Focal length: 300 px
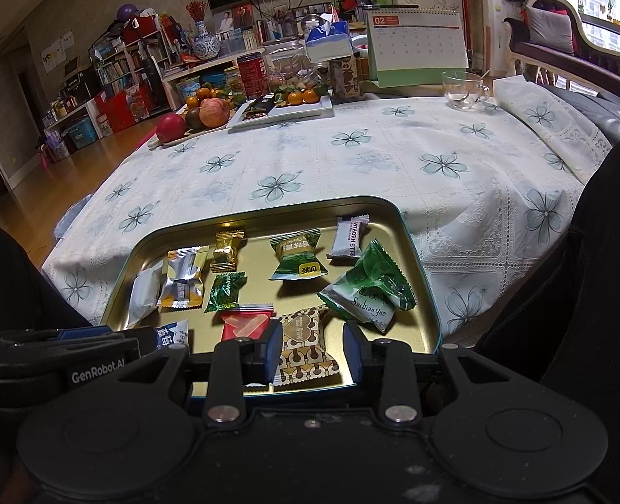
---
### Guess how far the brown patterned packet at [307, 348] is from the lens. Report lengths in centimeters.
20.9 centimetres.

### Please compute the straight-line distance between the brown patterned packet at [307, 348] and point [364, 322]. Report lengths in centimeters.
5.3 centimetres.

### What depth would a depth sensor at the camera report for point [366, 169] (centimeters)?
42.7 centimetres.

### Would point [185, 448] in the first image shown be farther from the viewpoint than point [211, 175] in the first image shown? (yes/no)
No.

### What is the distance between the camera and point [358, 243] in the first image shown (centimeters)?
29.1 centimetres.

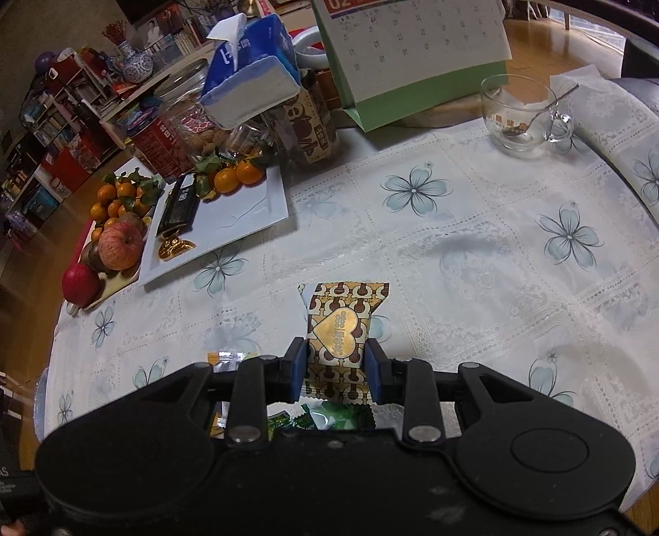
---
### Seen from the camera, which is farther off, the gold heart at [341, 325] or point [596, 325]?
Point [596, 325].

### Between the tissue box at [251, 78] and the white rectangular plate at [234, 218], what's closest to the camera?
The tissue box.

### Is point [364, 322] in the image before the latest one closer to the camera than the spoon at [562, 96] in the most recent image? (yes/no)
Yes.

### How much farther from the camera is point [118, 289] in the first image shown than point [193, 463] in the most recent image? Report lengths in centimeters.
24.0 centimetres.

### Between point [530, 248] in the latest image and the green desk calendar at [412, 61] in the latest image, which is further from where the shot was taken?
The green desk calendar at [412, 61] in the latest image.

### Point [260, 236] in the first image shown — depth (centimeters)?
34.1 centimetres.

